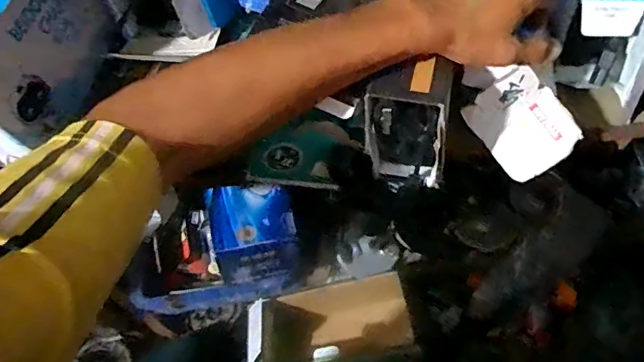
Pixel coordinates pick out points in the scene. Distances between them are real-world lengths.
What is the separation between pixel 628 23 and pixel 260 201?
46.8 cm

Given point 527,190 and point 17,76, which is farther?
point 527,190

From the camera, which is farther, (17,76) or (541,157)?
(541,157)

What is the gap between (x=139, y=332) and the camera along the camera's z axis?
88.8 cm

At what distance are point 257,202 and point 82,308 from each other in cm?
38.1

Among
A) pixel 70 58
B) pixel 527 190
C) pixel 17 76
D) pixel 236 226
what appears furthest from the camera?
pixel 527 190

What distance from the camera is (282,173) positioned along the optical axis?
50.9 centimetres

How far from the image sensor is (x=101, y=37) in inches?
21.24

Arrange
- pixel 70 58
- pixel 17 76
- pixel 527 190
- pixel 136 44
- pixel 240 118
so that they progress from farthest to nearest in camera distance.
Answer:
pixel 527 190, pixel 136 44, pixel 70 58, pixel 17 76, pixel 240 118

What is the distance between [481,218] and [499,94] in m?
0.384

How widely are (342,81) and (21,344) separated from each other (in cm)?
27.7

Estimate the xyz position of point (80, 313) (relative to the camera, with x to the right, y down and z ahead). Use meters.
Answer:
(-0.144, 0.079, 0.290)

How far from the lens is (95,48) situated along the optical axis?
0.532 meters

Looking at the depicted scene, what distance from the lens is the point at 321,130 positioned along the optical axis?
1.560ft

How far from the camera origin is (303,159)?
0.498 meters

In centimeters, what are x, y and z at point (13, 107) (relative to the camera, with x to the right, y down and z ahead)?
(-28.7, -6.8, 45.3)

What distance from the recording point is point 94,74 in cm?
52.4

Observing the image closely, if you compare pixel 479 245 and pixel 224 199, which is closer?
pixel 224 199

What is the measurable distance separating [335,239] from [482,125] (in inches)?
15.31

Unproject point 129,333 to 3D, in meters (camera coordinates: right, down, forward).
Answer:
(-0.346, 0.273, 0.875)

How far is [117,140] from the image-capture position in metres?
0.317

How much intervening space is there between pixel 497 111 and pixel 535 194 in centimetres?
37.3

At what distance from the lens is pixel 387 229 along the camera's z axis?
80.6 centimetres
